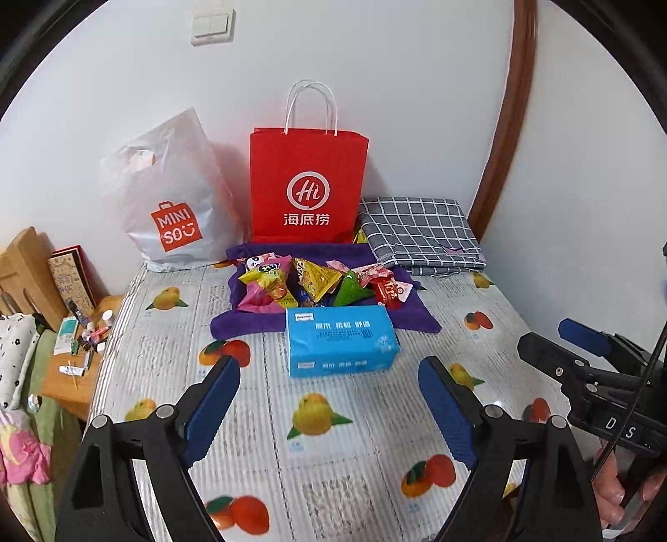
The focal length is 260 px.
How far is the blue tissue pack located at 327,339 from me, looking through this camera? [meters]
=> 0.336 m
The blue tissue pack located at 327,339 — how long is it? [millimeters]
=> 152 mm
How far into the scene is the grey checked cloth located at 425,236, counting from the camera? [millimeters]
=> 609 mm
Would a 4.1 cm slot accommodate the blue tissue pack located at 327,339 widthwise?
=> No
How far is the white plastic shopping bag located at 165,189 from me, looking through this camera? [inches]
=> 14.0 in
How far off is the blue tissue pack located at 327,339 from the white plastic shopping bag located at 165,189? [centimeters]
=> 37.1 cm
